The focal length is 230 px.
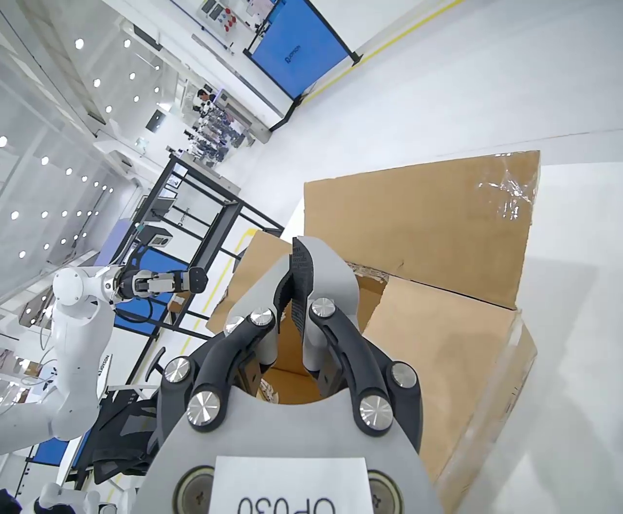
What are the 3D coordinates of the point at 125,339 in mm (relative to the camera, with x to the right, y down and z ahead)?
(-2602, 1304, 3577)

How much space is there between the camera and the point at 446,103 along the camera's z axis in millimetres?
1386

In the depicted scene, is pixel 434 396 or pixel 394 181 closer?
pixel 434 396

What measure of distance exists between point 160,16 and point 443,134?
156.63 inches

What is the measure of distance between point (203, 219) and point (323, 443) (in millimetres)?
4381

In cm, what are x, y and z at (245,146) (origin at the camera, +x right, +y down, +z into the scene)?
(-102.4, -216.3, 468.3)

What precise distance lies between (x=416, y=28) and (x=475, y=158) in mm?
3054

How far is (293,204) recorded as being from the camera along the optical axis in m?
2.463

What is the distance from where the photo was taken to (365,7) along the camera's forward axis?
2.174 m

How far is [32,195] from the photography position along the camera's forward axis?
3959 millimetres

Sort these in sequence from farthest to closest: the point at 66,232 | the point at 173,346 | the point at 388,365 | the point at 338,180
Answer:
the point at 66,232 → the point at 173,346 → the point at 338,180 → the point at 388,365

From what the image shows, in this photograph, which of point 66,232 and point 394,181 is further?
point 66,232

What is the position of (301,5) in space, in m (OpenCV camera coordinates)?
(0.084, -2.825, 2.427)

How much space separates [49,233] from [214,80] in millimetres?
4460

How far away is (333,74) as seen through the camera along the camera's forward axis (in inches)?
131.39

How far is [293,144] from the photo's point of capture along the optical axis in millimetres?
3331

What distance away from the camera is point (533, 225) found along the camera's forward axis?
305mm

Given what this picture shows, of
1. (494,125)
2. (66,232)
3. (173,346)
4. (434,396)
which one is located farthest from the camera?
(66,232)

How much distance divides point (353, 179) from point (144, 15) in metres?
4.575

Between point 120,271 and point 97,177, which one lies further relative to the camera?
point 97,177

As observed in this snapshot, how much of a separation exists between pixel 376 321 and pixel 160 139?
584.1cm

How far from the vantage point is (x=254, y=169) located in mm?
4422

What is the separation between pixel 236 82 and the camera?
11.841ft
